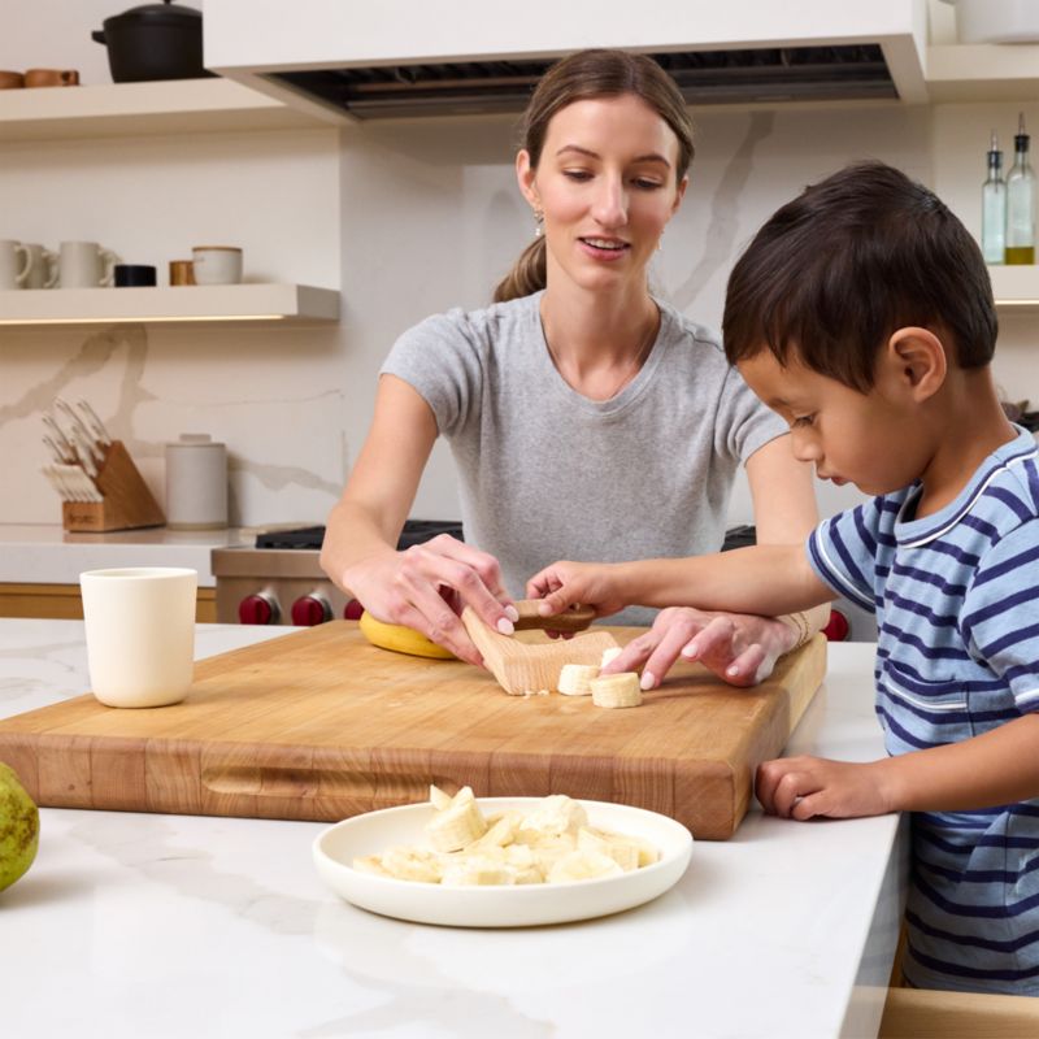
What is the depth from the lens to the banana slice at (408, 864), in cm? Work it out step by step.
Edges: (381, 861), (443, 866)
Physical size across the view ≈ 3.4 cm
Size in pixels = sqrt((443 - 381)^2 + (866 - 861)^2) = 62 px
Focal length ≈ 1480 px
Depth = focal length * physical size / size in pixels = 1480 * 3.4 / 62 = 81.2 cm
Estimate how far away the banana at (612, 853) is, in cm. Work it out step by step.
Edges: (576, 842), (640, 860)
Physical size across the view ≈ 3.6 cm
Size in pixels = sqrt((640 - 576)^2 + (860 - 842)^2) = 66 px
Depth = focal length * physical size / size in pixels = 1480 * 3.6 / 66 = 80.7 cm
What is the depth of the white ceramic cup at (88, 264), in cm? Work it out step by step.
Edges: (57, 261), (119, 261)
Physical size across the view ≈ 14.5 cm
Size in pixels = 119 - 57 = 62 px
Depth = focal length * physical size / size in pixels = 1480 * 14.5 / 62 = 346.1 cm
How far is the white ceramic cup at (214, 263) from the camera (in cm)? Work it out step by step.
Edges: (192, 265), (243, 265)
Physical size across the view ≈ 11.3 cm
Size in pixels = 243 - 192 = 51 px
Depth = focal length * physical size / size in pixels = 1480 * 11.3 / 51 = 327.9 cm
